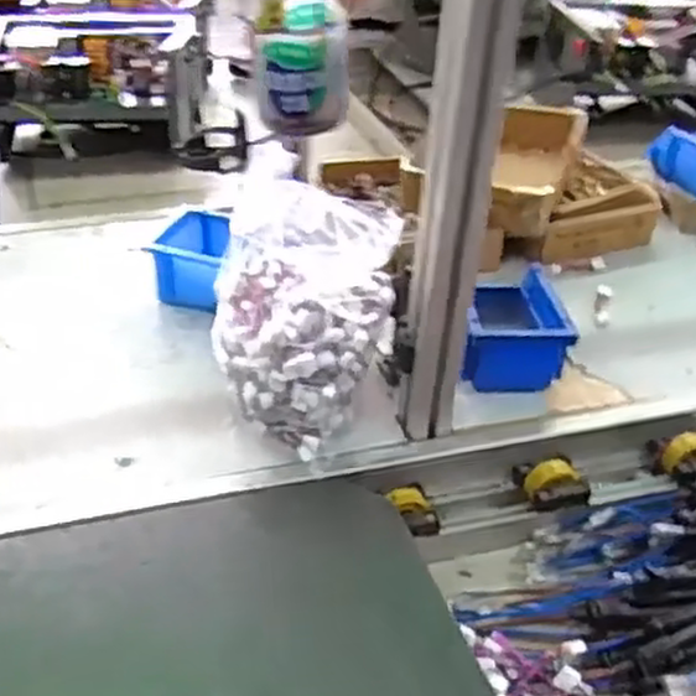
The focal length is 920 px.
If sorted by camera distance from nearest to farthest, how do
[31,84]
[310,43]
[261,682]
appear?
1. [310,43]
2. [261,682]
3. [31,84]

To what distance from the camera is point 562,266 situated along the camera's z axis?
3.683 feet

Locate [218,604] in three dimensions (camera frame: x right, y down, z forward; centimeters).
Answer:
(-9.3, 18.4, 65.2)

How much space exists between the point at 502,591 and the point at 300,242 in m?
0.35

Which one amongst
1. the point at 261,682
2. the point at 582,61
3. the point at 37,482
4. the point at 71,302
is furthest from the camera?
the point at 582,61

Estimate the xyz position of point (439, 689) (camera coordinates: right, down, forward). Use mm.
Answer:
(59, 224, 604)

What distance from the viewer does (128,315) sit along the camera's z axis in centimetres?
99.2

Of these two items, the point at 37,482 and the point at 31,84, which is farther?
the point at 31,84

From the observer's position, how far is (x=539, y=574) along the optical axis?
819 mm

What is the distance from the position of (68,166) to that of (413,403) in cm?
72.3

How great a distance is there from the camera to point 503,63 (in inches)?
25.81

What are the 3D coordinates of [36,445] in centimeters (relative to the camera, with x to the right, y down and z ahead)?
(-27.9, 8.7, 80.7)

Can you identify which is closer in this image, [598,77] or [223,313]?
[223,313]

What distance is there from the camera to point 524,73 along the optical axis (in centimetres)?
159.5

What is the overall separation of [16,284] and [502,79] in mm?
604

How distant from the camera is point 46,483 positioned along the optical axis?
768 millimetres

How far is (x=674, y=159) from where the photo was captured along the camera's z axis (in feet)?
4.13

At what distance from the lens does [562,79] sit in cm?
146.9

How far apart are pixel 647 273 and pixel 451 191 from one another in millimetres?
481

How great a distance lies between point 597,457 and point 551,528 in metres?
0.10

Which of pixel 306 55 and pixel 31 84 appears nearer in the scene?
pixel 306 55

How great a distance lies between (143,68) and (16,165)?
22.9cm

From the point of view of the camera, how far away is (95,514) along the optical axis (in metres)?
0.74
